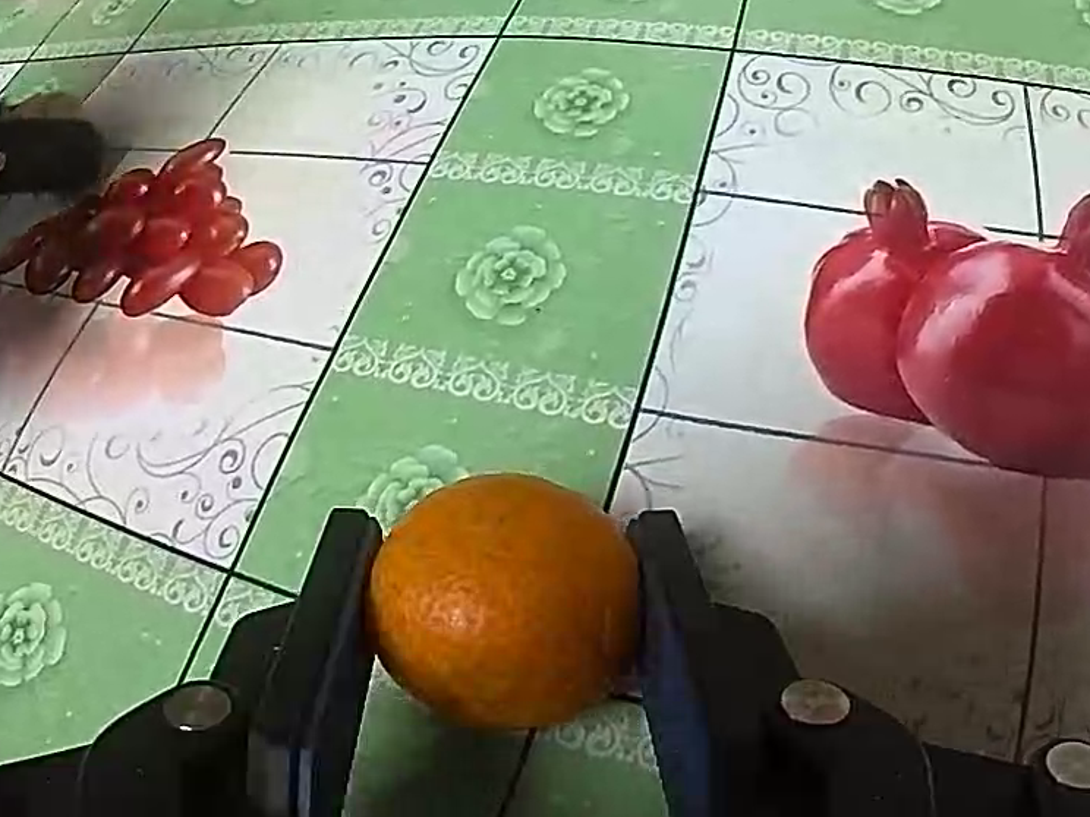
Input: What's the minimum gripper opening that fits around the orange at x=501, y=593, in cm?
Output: It's about 3.2 centimetres across.
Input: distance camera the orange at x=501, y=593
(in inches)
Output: Depth: 3.8 inches.
